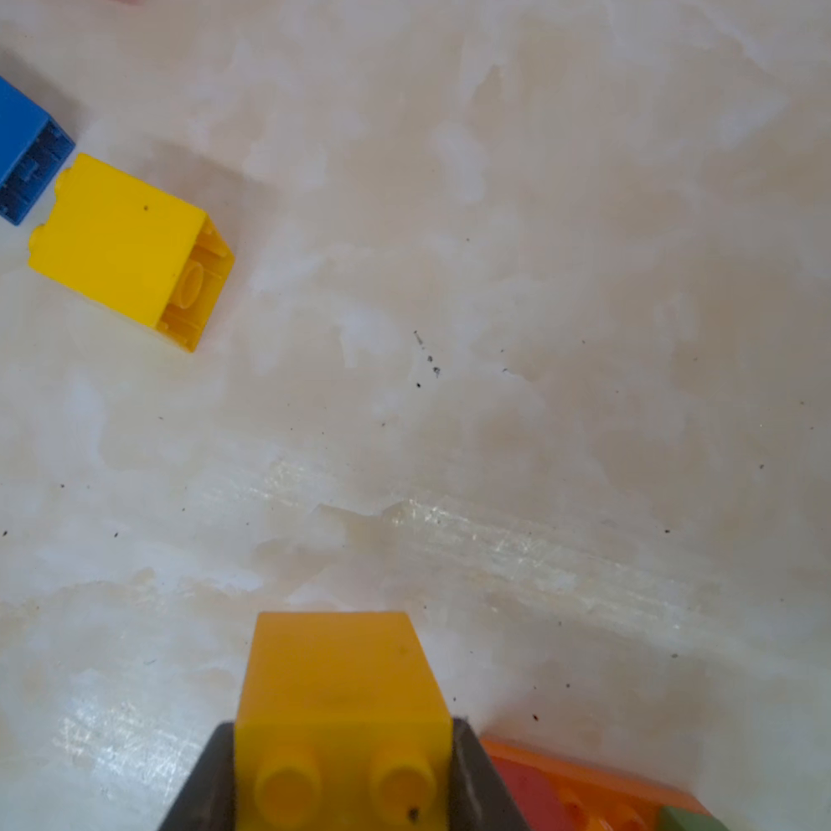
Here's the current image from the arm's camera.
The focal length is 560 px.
[INFO] the yellow brick at x=126, y=242 span across (m): 0.032
[INFO] the yellow brick at x=126, y=242 depth (from camera) (m): 0.149
